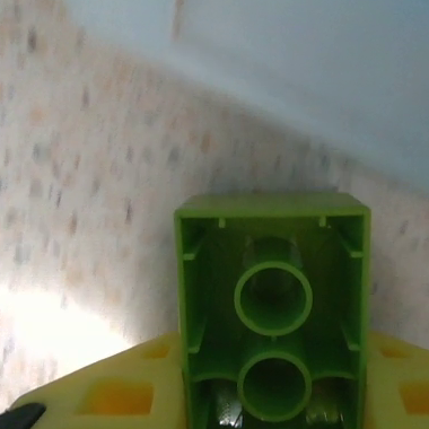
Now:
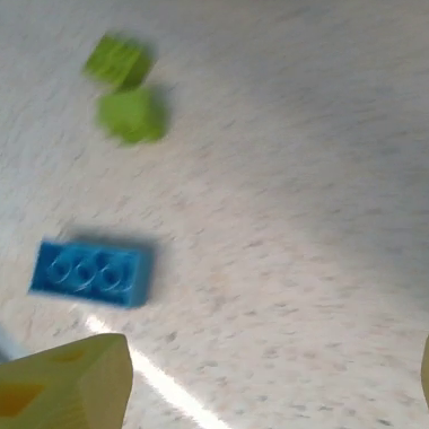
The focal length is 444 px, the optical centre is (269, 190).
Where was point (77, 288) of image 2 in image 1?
out of view
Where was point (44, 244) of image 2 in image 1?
out of view
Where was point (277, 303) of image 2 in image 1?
out of view
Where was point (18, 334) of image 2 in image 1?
out of view
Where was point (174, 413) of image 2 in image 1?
out of view
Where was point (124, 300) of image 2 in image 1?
out of view
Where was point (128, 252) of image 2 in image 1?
out of view
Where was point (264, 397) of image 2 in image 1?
out of view
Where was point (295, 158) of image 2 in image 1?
out of view
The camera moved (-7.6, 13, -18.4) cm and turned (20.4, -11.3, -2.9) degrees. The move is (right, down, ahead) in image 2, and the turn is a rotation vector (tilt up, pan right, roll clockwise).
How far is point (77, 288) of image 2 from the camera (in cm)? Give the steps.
In image 1: out of view, so can't triangulate
Depth by eye ≈ 25.5 cm
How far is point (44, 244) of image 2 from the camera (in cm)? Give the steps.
In image 1: out of view, so can't triangulate
Depth by eye ≈ 25.7 cm
